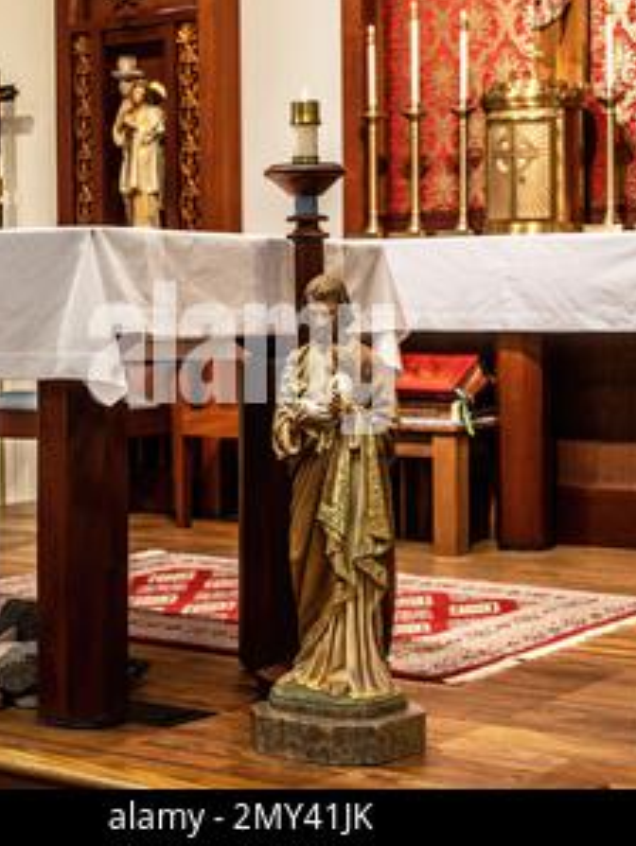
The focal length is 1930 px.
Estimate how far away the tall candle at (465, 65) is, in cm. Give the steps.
Endpoints: (464, 11), (463, 108)
True size: about 35.2 cm
Size in the image = sqrt((464 - 463)^2 + (108 - 11)^2) = 97 px
Depth = focal length * true size / size in the image = 1930 * 35.2 / 97 = 700.4 cm
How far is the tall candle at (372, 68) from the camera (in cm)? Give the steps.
Endpoints: (370, 24), (373, 113)
True size: about 33.6 cm
Size in the image = sqrt((373 - 370)^2 + (113 - 24)^2) = 89 px
Depth = focal length * true size / size in the image = 1930 * 33.6 / 89 = 728.6 cm
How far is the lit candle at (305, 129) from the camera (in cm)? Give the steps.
Endpoints: (305, 95), (305, 164)
True size: about 14.5 cm
Size in the image = 164 - 95 = 69 px
Depth = focal length * true size / size in the image = 1930 * 14.5 / 69 = 405.6 cm
